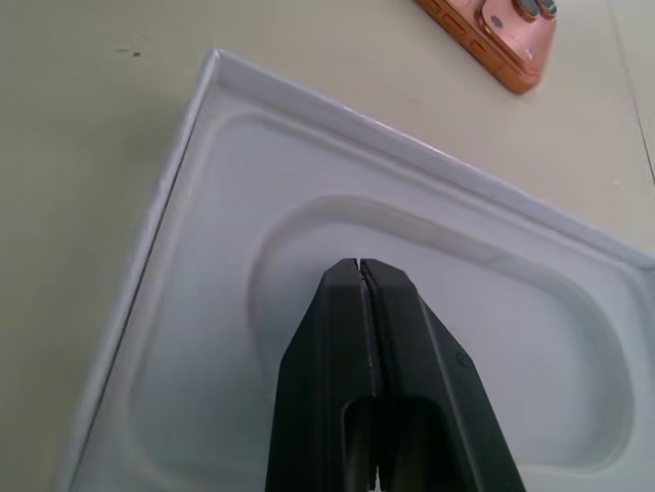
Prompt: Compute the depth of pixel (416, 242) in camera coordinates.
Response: About 12.1 cm

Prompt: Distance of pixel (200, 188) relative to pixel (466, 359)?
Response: About 6.9 cm

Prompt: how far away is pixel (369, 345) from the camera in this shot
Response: About 6.4 cm

